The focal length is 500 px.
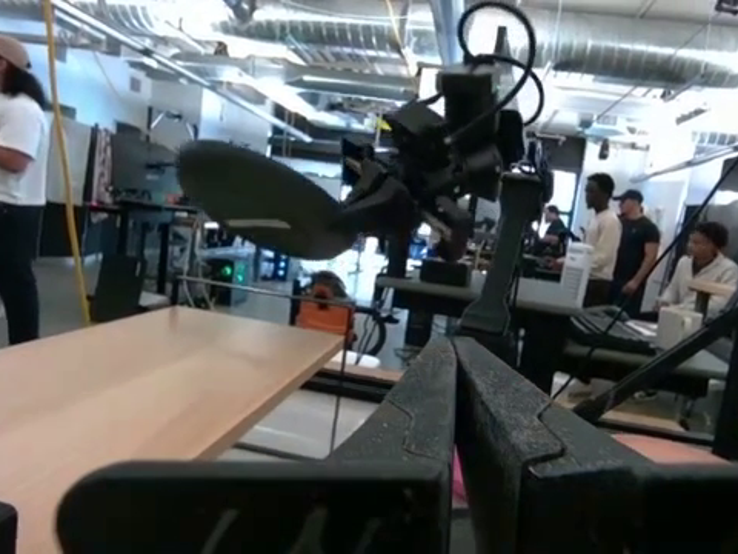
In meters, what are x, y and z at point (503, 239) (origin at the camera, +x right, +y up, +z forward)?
(0.203, 0.056, 0.737)

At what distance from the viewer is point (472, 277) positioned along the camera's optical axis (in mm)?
1162

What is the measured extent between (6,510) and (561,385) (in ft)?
3.384

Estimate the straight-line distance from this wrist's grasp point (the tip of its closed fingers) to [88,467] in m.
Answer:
0.205

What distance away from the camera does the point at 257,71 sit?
4824 mm

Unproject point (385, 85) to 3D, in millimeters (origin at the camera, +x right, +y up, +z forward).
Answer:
(163, 1845, 4815)

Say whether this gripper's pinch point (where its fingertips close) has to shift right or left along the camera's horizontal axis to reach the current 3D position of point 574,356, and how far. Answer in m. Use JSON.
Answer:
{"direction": "right", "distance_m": 0.412}

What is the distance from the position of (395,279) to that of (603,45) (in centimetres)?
319.9

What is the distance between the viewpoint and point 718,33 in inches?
128.68

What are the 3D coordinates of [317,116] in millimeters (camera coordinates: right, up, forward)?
(-488, 1551, 4871)

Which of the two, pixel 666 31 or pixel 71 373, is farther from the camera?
pixel 666 31

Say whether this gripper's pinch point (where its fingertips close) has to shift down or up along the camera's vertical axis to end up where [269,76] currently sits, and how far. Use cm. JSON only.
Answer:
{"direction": "up", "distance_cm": 193.1}

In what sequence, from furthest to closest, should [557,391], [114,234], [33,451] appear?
[114,234] > [557,391] > [33,451]

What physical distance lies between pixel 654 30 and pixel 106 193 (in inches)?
160.48

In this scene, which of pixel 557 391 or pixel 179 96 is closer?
pixel 557 391

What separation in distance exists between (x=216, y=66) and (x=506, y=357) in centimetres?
482.7

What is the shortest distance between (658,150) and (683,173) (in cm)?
30.9

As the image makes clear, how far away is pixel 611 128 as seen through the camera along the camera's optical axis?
4418 millimetres

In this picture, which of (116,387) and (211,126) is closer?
(116,387)

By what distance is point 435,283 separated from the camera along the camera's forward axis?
1137mm

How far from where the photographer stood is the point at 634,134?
4.397 metres

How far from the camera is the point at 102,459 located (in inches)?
9.55

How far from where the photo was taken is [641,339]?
1.023m

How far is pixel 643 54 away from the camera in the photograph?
11.085 feet

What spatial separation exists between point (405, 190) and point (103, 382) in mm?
311

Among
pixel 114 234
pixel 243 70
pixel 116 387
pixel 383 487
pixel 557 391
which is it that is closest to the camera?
pixel 383 487

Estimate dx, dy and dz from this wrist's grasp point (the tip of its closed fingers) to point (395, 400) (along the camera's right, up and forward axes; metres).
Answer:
(-0.014, 0.001, -0.033)
